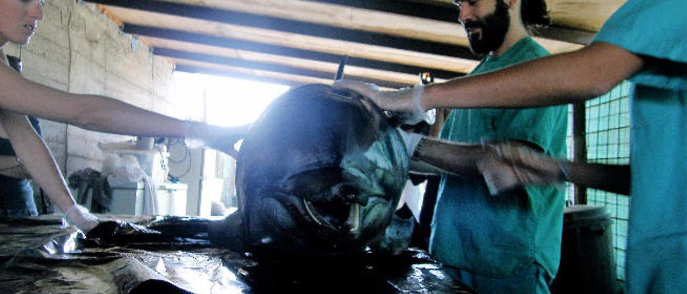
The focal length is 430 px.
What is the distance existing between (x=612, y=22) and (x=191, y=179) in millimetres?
6302

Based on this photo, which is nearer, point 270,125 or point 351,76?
point 270,125

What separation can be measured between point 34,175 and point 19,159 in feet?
0.39

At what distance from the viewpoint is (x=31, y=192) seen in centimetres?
247

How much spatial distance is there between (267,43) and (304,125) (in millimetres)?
4641

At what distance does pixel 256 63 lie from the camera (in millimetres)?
6434

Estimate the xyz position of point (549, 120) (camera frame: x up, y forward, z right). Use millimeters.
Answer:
(90, 1456, 695)

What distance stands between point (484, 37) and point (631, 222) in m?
0.97

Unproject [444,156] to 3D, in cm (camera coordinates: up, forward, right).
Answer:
(-3, 135, 32)

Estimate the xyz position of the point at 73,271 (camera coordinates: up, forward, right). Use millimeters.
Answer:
(-329, 1143, -715)

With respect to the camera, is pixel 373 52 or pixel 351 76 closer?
pixel 373 52

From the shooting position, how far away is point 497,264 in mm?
1489

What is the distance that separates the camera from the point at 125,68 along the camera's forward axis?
5641mm

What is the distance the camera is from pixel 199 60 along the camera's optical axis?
6.54m

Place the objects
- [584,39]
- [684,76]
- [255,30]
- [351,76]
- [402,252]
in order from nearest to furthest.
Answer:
[684,76]
[402,252]
[584,39]
[255,30]
[351,76]

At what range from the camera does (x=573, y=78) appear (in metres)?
1.02

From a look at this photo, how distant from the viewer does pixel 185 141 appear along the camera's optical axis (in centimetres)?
170

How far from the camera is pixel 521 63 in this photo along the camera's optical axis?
110 cm

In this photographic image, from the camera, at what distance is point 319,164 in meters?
1.04

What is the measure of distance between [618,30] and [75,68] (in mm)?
4849

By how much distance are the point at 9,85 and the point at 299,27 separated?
3.24 metres

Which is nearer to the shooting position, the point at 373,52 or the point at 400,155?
the point at 400,155

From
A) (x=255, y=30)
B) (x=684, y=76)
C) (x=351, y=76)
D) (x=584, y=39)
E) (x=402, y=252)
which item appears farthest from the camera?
(x=351, y=76)
